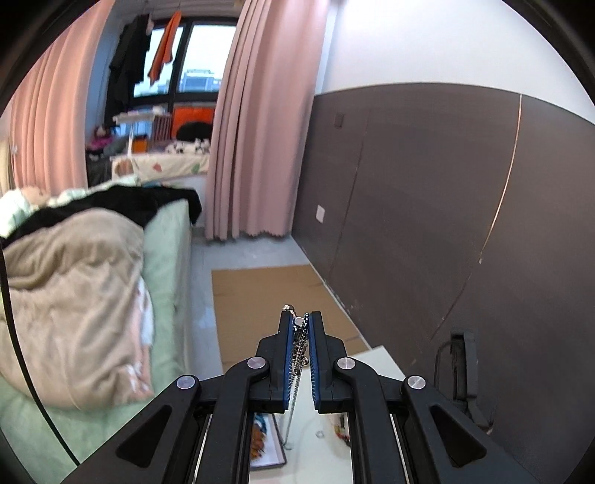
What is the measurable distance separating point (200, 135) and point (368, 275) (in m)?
1.47

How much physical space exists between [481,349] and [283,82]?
172.3cm

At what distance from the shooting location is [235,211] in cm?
153.2

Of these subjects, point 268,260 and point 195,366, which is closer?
point 195,366

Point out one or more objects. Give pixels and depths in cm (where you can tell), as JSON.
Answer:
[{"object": "dark wall panel", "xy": [446, 205], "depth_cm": 62.9}, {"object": "silver chain necklace", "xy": [298, 354]}, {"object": "white table", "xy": [376, 359], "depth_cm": 44.6}]

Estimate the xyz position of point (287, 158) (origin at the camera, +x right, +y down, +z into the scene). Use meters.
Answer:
(-0.080, -0.683, 1.461)

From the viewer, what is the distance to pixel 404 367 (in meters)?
0.81

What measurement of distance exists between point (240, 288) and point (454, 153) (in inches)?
47.08

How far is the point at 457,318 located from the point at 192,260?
1.47 m

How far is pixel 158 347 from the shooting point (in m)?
0.38

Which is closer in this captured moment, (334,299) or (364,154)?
(364,154)

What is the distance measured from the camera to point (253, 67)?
1034 mm

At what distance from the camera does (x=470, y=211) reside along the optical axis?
21.46 inches

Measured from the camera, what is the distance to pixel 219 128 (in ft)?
3.89

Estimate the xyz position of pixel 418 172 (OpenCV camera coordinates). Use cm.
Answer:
(44.0, -32.1, 72.4)

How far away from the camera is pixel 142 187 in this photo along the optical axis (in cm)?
94.8

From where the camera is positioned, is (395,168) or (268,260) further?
(268,260)

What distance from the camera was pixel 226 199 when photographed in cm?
145.5
